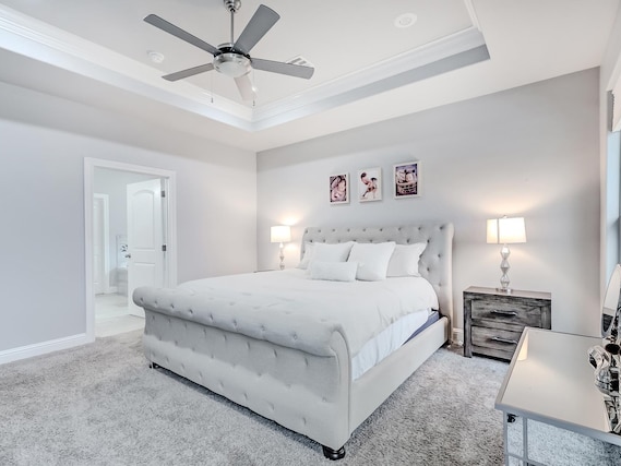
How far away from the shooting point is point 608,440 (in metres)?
0.96

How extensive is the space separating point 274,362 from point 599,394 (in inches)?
58.0

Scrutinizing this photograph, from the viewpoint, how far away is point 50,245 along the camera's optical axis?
10.9 ft

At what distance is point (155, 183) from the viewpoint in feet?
15.1

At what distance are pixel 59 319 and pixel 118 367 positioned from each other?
1100 millimetres

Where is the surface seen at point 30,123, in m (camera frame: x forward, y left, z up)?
(3.19, 2.82, 1.10)

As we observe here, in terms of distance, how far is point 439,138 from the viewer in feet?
12.2

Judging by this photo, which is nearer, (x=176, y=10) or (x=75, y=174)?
(x=176, y=10)

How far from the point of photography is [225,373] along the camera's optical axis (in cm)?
218

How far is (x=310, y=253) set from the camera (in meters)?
4.21

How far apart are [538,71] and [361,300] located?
267 cm

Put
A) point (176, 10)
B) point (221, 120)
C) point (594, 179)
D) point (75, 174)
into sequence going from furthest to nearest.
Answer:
point (221, 120)
point (75, 174)
point (594, 179)
point (176, 10)

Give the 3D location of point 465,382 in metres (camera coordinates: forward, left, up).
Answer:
(2.60, -1.23, -1.19)

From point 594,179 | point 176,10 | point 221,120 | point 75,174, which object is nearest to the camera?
point 176,10

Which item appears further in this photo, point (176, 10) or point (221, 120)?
point (221, 120)

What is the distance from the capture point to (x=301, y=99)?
13.1 feet

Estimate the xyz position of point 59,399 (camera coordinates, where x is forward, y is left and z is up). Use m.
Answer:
(2.30, 1.82, -1.21)

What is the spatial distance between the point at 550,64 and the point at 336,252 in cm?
260

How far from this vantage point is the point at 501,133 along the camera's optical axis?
11.0 feet

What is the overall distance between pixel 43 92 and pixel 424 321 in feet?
14.4

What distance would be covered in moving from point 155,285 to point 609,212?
16.6ft

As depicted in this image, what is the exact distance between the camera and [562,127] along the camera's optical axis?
306 cm
